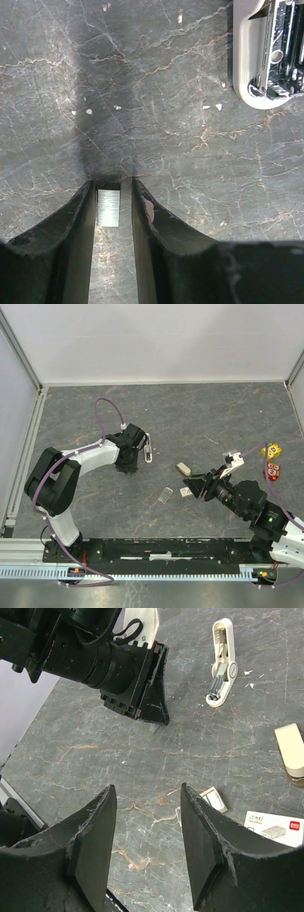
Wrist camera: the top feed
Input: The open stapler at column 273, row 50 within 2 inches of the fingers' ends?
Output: No
